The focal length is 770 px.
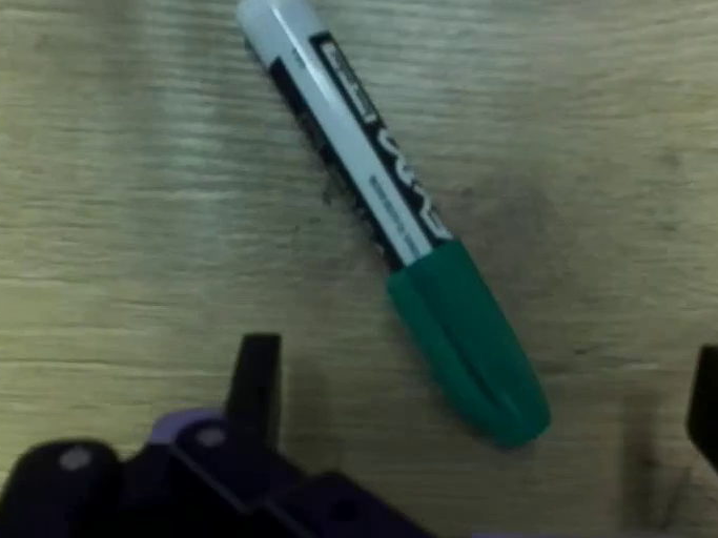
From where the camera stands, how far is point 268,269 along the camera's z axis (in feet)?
0.66

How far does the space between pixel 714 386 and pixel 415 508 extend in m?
0.08

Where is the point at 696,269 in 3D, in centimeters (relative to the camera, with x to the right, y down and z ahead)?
(8.7, 0.0, 20.3)

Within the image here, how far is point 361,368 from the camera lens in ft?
0.66

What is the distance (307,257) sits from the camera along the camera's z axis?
0.20 metres

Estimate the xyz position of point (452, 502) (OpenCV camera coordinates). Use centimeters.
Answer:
(2.4, 6.1, 20.1)

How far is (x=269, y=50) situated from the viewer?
18.7 cm

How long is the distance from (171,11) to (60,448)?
0.14 meters

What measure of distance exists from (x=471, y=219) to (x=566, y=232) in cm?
2.5

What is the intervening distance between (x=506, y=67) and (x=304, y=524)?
0.485ft

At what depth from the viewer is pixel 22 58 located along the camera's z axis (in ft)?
0.66

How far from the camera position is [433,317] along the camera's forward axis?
18.1 centimetres

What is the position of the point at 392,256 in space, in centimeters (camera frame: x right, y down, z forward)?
(0.8, -0.3, 18.6)

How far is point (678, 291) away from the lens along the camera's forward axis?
20.3 centimetres

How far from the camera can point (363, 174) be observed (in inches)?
7.22

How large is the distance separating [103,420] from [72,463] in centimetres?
10.2

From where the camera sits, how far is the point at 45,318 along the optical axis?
201mm

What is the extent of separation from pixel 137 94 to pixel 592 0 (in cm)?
12.0
